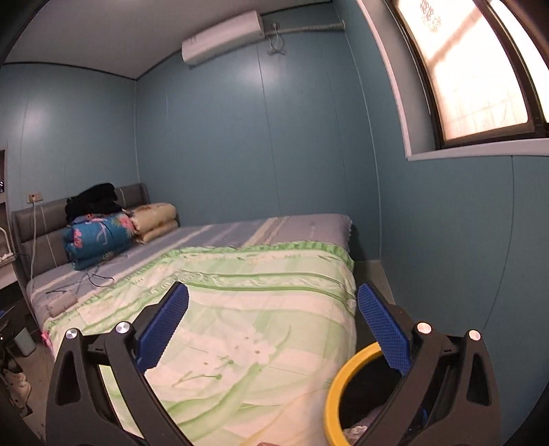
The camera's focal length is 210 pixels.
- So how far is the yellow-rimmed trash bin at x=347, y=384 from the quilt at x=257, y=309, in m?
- Approx. 0.318 m.
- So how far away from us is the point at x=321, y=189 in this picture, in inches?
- Approx. 67.6 in.
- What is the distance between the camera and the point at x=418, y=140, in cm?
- Approx. 72.6 cm.
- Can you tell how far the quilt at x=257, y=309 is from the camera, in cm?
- Approx. 51.5 cm.
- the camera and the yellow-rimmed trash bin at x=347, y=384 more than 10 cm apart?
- Yes.
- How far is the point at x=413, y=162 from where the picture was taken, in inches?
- Approx. 27.7 in.
